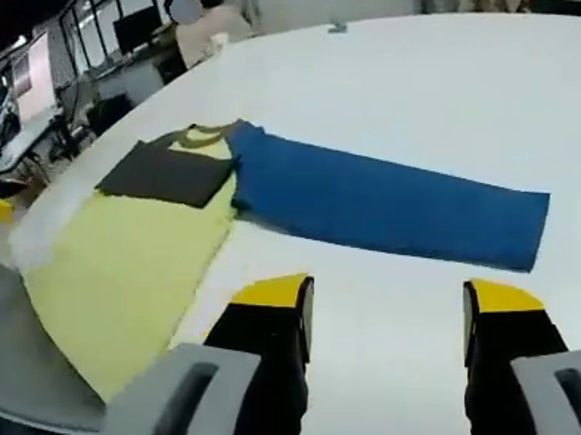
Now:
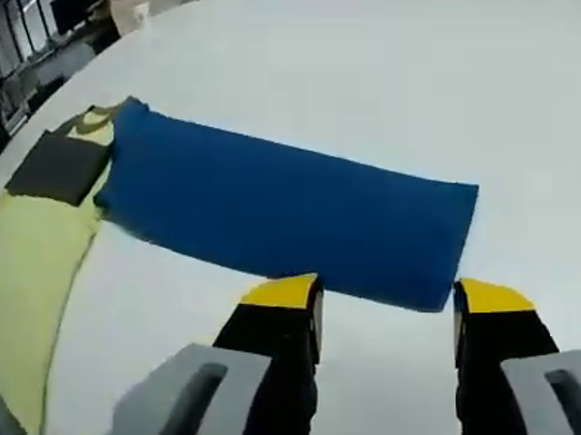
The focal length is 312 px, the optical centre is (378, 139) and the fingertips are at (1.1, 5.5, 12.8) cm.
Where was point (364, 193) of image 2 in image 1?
[461, 198]
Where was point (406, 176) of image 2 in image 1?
[489, 185]
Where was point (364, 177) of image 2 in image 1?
[456, 187]
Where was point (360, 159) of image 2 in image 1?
[450, 173]
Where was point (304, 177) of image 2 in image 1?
[412, 186]
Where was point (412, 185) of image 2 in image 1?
[494, 193]
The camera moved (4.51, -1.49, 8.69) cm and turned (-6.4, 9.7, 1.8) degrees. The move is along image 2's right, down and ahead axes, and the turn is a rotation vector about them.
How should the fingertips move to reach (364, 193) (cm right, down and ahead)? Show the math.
Match in image 1: (461, 198)
Lens distortion: too large to triangulate
Estimated depth ≈ 20.8 cm
Right of the camera = (x - centre x) * depth / focal length = (364 - 378) * 20.8 / 312 = -0.9 cm
Down from the camera = (y - centre y) * depth / focal length = (193 - 139) * 20.8 / 312 = 3.6 cm
From the fingertips = (right, down, depth) - fingertips = (-0.9, 3.6, 20.8) - (1.1, 5.5, 12.8) = (-2.0, -1.9, 8.0) cm
Between the fingers? no
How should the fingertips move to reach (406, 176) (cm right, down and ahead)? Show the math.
Match in image 1: (489, 185)
Lens distortion: too large to triangulate
Estimated depth ≈ 21.7 cm
Right of the camera = (x - centre x) * depth / focal length = (406 - 378) * 21.7 / 312 = 1.9 cm
Down from the camera = (y - centre y) * depth / focal length = (176 - 139) * 21.7 / 312 = 2.6 cm
From the fingertips = (right, down, depth) - fingertips = (1.9, 2.6, 21.7) - (1.1, 5.5, 12.8) = (0.8, -2.9, 8.9) cm
Between the fingers? no
